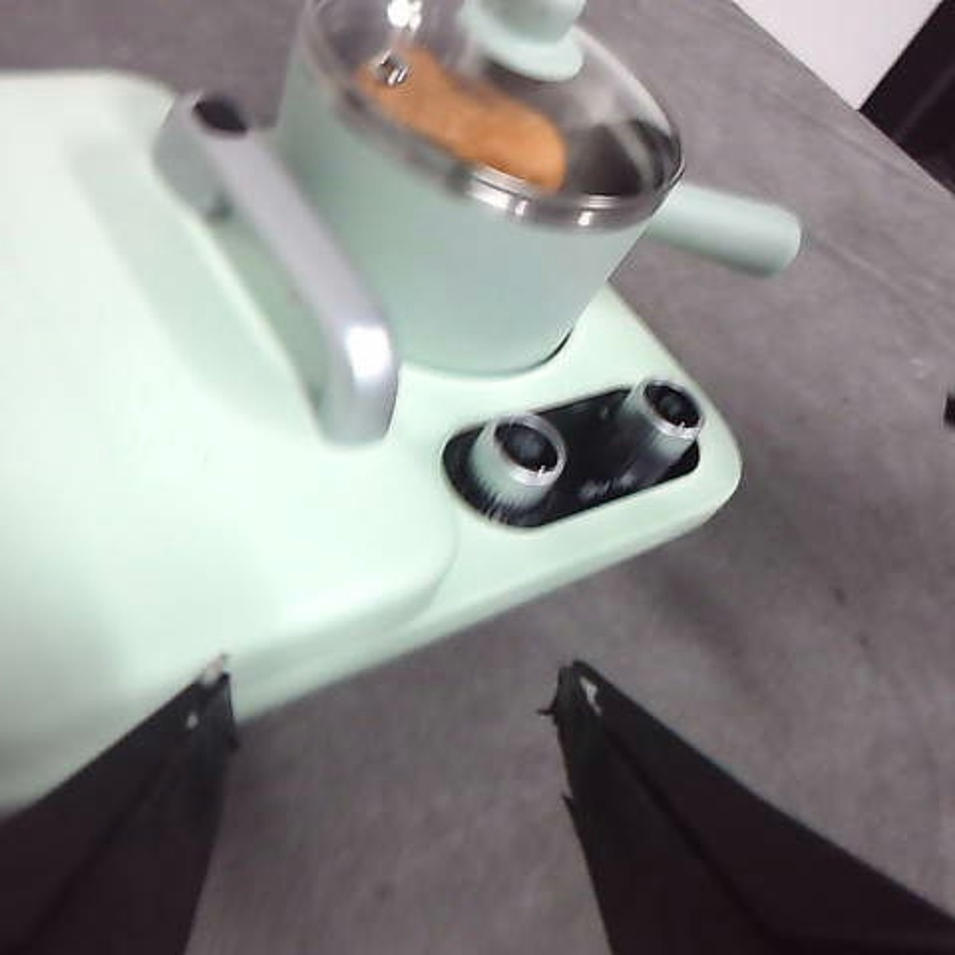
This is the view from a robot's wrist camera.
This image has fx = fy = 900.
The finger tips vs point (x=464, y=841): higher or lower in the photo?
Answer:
Higher
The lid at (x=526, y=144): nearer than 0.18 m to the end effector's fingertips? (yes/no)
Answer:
No
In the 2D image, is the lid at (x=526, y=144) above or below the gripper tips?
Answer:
Above
